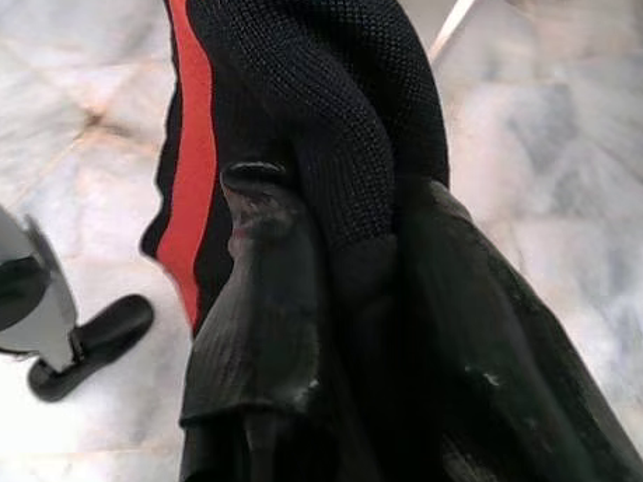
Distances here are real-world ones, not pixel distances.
The straight-line distance between pixel x=371, y=194 and pixel x=56, y=412 is 85 cm.
In this image, the depth of pixel x=346, y=304 is roughly 7 cm.
The camera depth at pixel x=56, y=412 is 79 cm.
Out of pixel x=615, y=280 and pixel x=387, y=81, closest to the camera is pixel x=387, y=81.
The vector from pixel x=615, y=280 to pixel x=346, y=304 has a length of 90 cm.
For pixel x=580, y=175 versus pixel x=371, y=194, closer to the camera is pixel x=371, y=194.
The depth of pixel x=58, y=460 is 76 cm.
